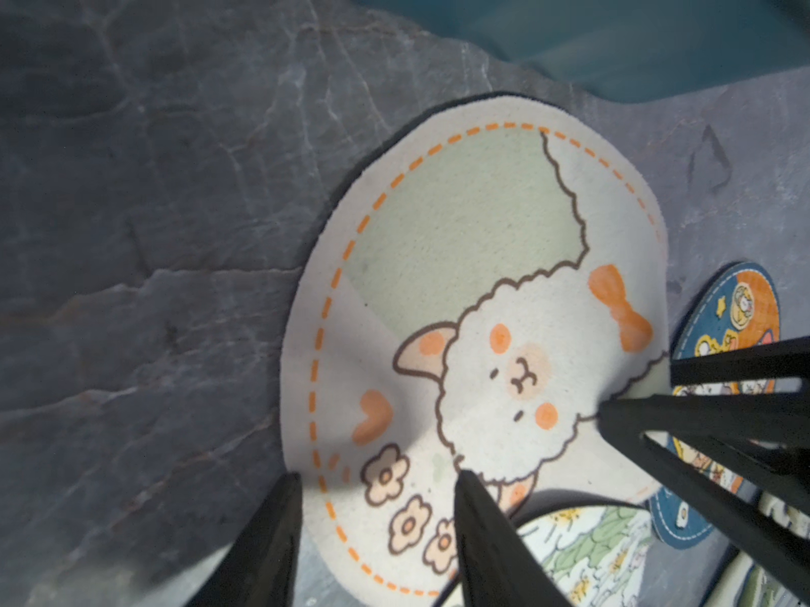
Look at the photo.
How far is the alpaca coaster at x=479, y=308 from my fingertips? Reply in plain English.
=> About 64mm straight-line.
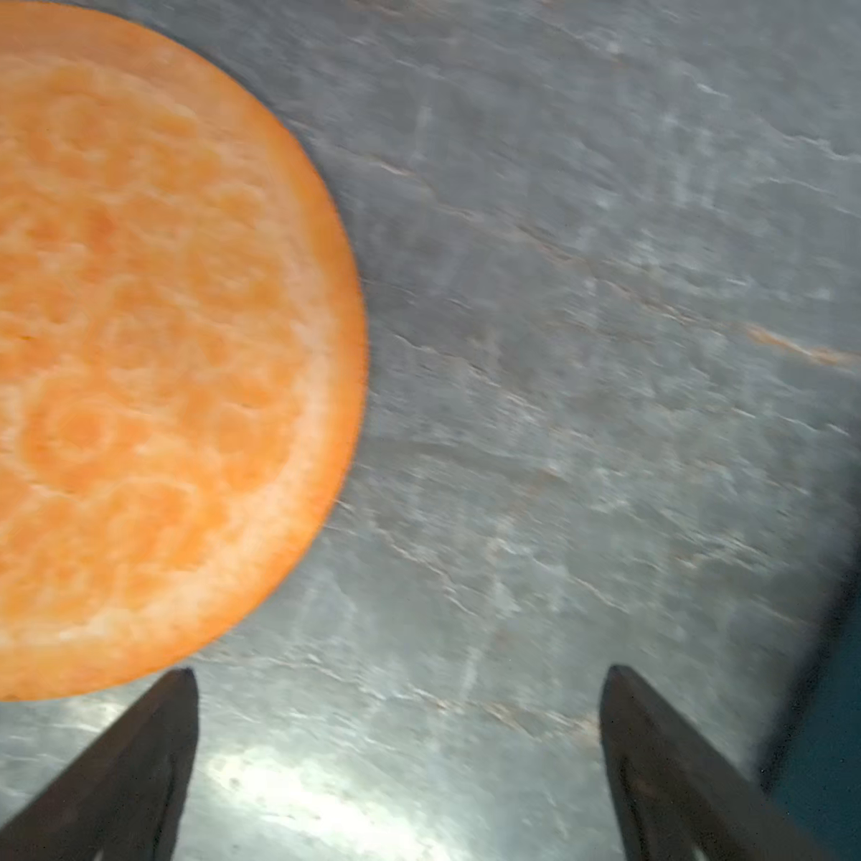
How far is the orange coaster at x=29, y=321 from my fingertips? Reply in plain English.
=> About 157mm straight-line.
